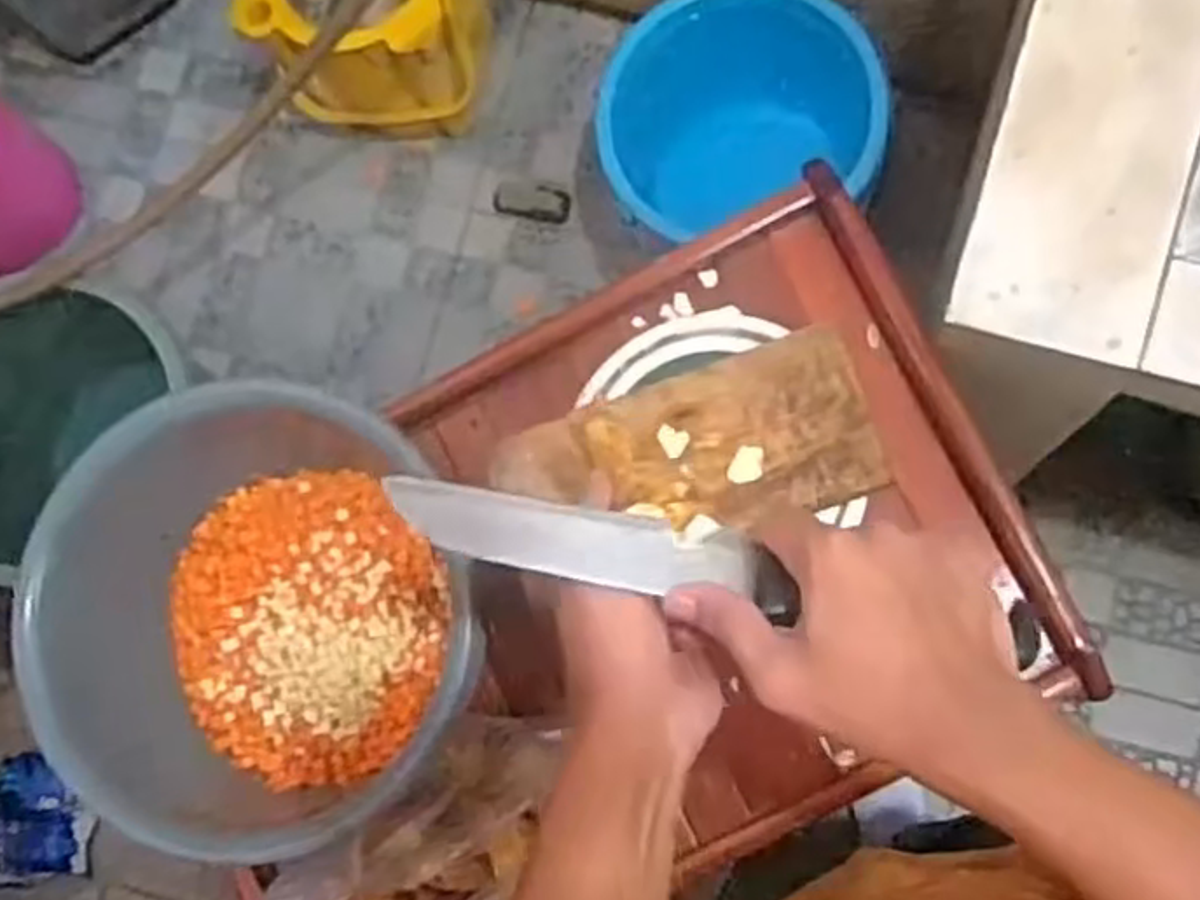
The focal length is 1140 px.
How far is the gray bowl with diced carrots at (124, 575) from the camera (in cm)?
79.0
